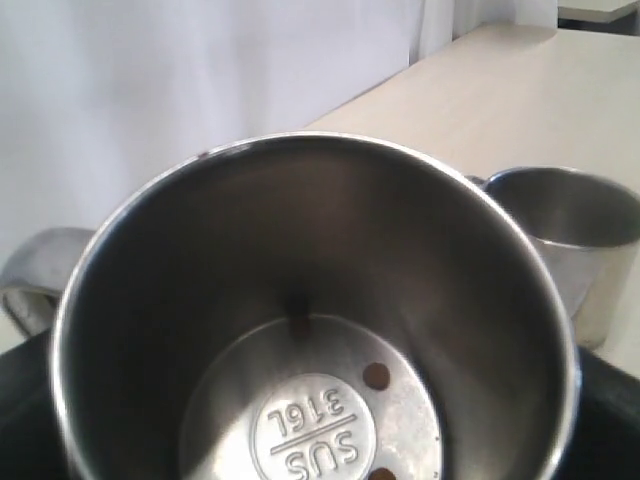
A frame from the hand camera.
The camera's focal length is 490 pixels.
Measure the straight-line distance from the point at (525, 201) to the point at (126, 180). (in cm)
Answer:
28.1
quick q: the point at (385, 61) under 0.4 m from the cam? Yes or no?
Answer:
No
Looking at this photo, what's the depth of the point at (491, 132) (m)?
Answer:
0.501
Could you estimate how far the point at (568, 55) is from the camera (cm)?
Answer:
68.2
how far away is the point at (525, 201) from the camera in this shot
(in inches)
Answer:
10.9
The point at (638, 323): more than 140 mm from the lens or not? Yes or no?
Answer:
Yes
